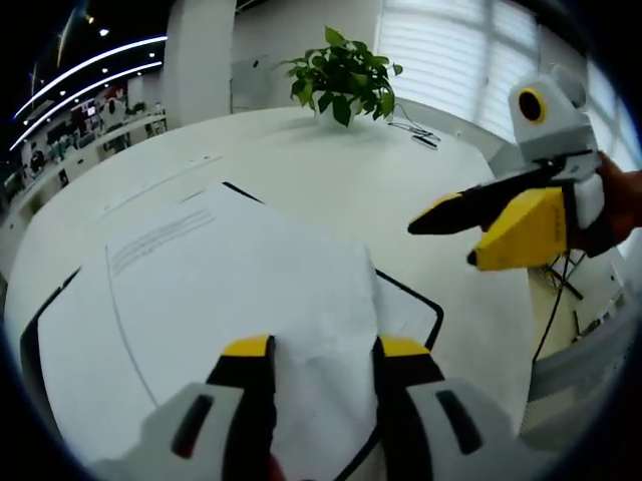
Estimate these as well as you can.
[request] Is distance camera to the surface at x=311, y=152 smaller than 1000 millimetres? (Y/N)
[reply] Y.
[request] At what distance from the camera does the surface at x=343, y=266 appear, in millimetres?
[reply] 175 millimetres.
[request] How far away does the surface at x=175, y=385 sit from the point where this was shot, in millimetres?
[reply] 83 millimetres.
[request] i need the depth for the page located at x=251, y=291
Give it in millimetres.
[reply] 147 millimetres.
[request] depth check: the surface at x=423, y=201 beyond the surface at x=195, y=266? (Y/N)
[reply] Y.
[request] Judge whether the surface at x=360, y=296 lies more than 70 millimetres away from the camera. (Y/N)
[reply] Y.
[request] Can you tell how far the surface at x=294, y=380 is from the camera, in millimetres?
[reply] 102 millimetres.
